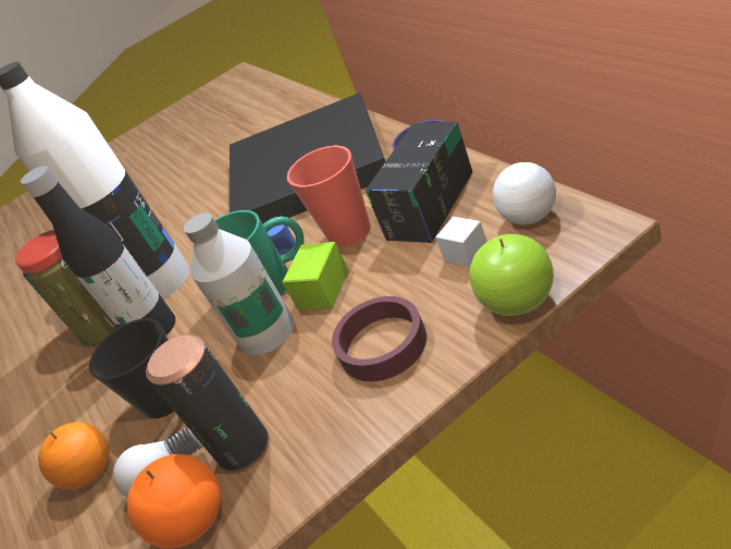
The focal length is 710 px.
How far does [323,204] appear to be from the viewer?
0.809 m

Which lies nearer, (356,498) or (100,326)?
(356,498)

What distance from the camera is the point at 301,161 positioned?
33.29 inches

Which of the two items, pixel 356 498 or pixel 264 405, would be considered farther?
pixel 264 405

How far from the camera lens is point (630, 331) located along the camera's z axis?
1305 mm

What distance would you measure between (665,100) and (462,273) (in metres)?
0.386

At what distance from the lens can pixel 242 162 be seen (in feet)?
3.434

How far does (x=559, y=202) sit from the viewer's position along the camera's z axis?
2.565 ft

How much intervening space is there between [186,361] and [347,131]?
519 millimetres

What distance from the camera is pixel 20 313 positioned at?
1011 mm

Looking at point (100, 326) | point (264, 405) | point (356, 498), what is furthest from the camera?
point (100, 326)

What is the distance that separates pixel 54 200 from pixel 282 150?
368 millimetres

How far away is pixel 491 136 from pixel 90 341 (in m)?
0.773

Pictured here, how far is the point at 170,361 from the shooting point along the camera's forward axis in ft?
1.932

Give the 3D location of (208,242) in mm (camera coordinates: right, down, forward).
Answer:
(-152, -31, 696)

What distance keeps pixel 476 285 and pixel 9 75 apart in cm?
52.7

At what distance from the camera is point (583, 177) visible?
44.70 inches

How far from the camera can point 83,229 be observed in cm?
75.9

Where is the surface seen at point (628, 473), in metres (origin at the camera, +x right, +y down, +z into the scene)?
(0.519, 0.392, 1.391)

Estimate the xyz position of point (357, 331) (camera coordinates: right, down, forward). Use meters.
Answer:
(-0.008, 0.059, 0.737)

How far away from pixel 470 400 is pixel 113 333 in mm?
374

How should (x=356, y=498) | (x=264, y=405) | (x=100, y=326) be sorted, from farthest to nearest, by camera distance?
(x=100, y=326), (x=264, y=405), (x=356, y=498)
